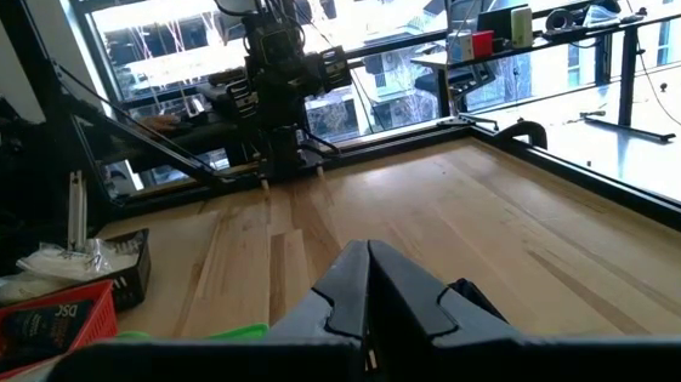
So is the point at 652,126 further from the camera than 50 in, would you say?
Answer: Yep
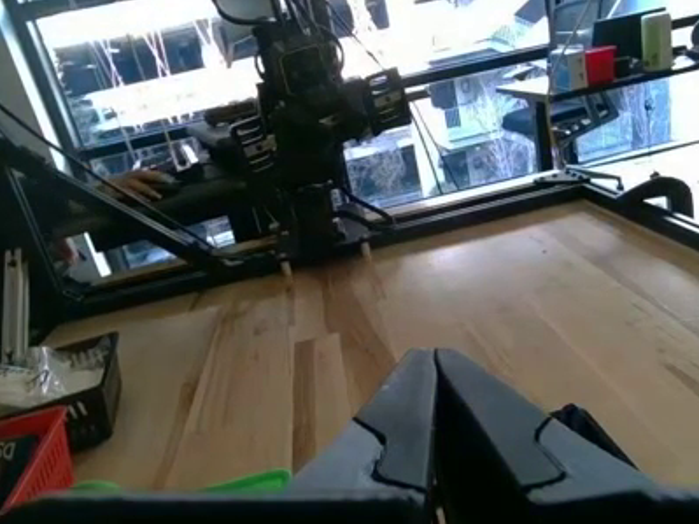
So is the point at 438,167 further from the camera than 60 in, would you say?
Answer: Yep
